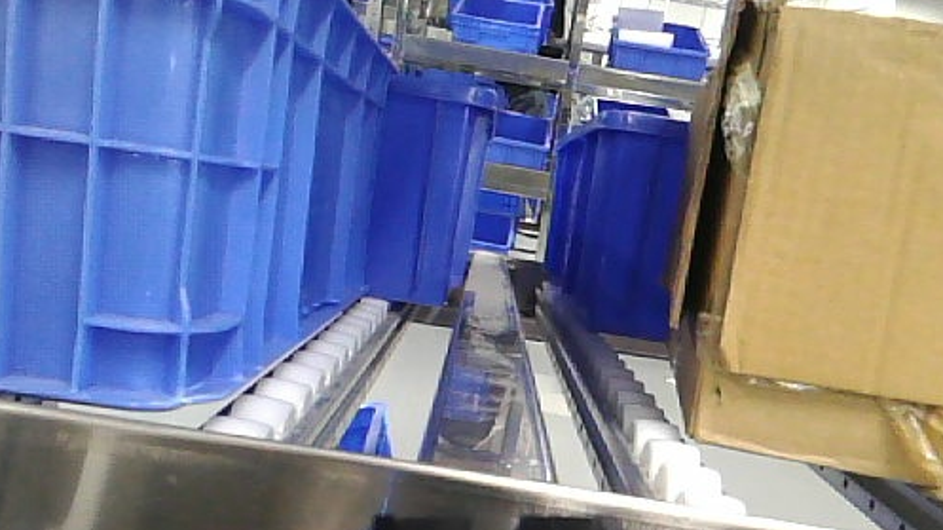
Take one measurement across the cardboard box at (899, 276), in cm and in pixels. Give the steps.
Real size ≈ 19.4 cm
Opposite edges: (878, 476), (927, 24)
Size in pixels = √((927 − 878)² + (476 − 24)²) = 455 px
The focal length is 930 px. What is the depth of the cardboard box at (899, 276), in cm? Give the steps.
Depth = focal length × real size / size in pixels = 930 × 19.4 / 455 = 39.7 cm
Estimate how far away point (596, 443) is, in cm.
50.2
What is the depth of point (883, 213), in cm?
39.9
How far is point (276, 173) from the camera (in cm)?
36.0
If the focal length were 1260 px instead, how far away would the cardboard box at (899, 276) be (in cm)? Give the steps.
Depth = focal length × real size / size in pixels = 1260 × 19.4 / 455 = 53.7 cm
